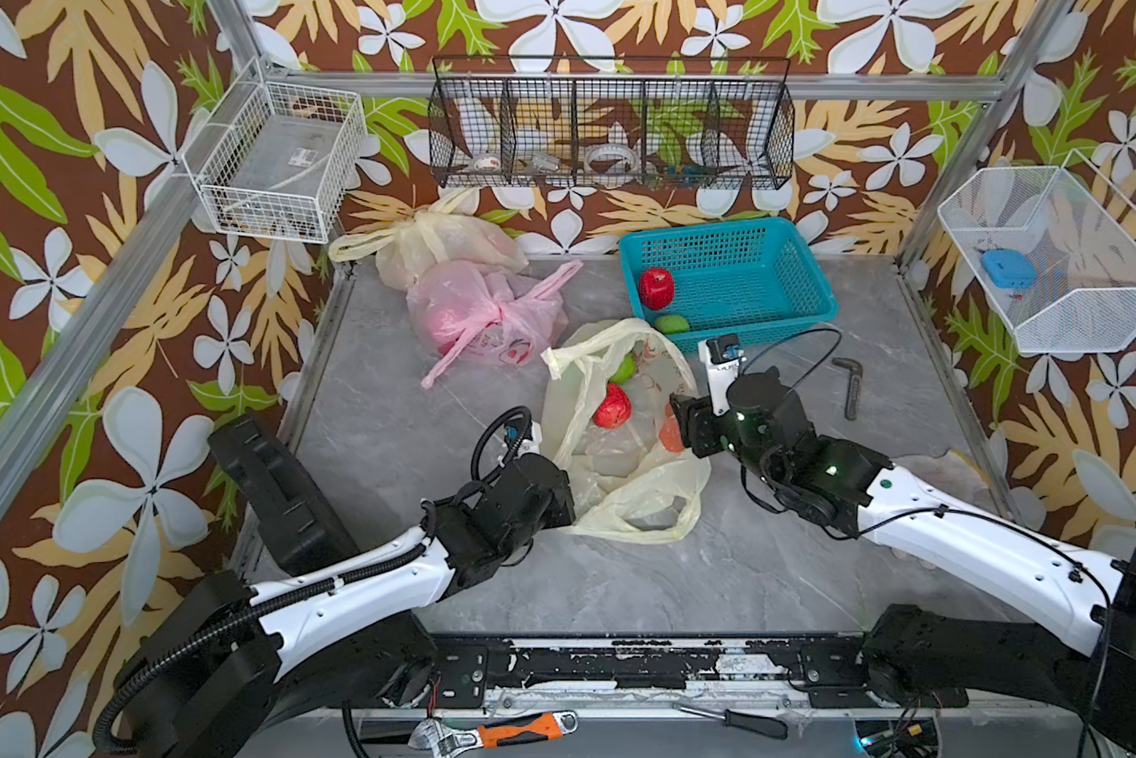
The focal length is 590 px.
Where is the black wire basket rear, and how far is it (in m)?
(509, 120), 0.979 m
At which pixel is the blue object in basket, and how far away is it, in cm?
(1008, 268), 84.9 cm
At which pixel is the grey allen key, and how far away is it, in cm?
(850, 406), 100.6 cm
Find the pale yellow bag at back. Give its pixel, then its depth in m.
(445, 230), 1.070 m
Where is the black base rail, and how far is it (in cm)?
(462, 670), 75.6 cm
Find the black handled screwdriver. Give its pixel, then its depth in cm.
(769, 725), 71.3 cm
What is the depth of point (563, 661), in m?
0.77
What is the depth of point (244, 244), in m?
0.92
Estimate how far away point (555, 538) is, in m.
0.88
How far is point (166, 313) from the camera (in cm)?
74.5
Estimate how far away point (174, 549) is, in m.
0.77
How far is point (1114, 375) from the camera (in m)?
0.75
